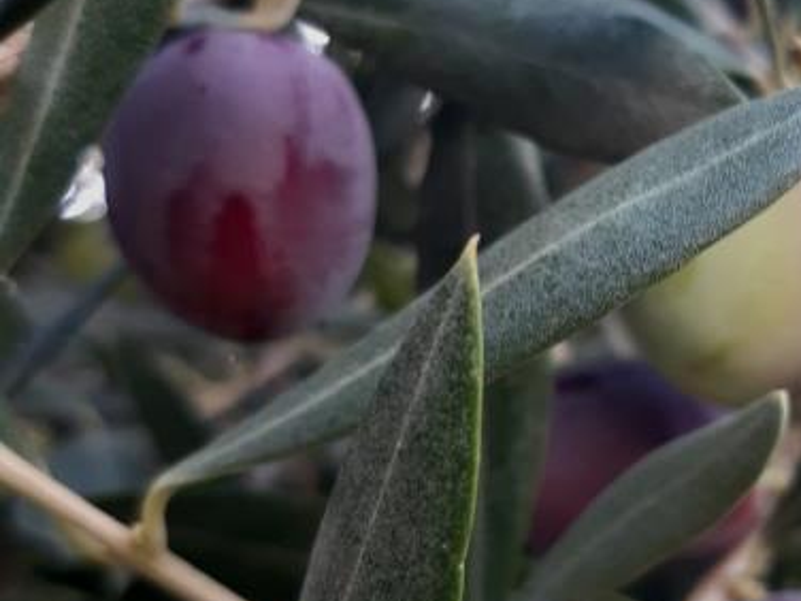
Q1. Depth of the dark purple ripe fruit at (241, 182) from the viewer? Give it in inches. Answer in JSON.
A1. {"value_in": 7.3}

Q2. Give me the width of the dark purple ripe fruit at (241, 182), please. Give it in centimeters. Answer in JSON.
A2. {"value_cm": 2.1}

